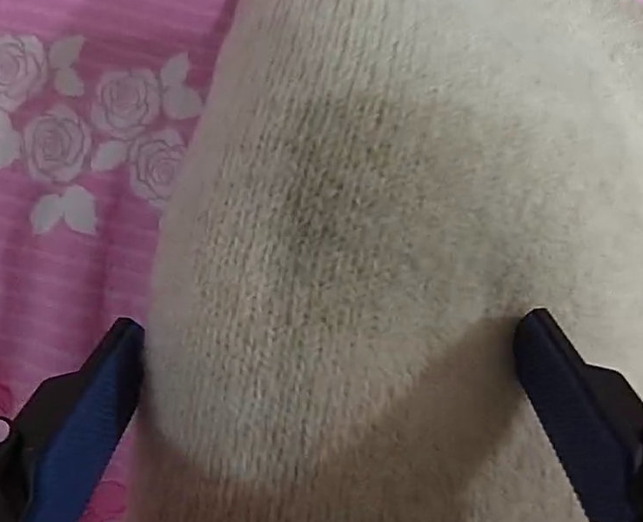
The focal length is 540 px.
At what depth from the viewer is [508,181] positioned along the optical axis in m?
0.135

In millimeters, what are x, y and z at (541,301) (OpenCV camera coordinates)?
(59, 12, 137)

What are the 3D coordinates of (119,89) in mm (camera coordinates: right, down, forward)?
(-62, -50, 147)

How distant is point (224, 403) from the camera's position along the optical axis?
0.108 m

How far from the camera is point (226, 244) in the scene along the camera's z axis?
0.113m

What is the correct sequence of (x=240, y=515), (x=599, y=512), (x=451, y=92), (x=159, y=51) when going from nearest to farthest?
(x=599, y=512)
(x=240, y=515)
(x=451, y=92)
(x=159, y=51)

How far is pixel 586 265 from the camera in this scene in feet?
0.480

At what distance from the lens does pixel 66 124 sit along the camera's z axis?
0.142 metres

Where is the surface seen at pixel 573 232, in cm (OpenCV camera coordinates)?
(7.4, -0.6, 14.5)

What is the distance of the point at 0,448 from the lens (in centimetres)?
7.3

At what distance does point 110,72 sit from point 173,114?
2.4 centimetres

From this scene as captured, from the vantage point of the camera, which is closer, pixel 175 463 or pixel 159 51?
pixel 175 463

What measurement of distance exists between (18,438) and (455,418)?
94 millimetres

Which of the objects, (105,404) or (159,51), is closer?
(105,404)

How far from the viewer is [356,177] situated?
0.394ft

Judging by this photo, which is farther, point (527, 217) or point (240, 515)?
point (527, 217)

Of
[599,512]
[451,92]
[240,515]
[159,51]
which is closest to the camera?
[599,512]

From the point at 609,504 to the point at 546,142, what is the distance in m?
0.104

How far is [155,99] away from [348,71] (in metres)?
0.065

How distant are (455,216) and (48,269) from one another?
11.3 centimetres

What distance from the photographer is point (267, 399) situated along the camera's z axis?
0.109m

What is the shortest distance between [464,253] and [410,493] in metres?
0.060

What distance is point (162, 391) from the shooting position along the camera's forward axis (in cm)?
11.1
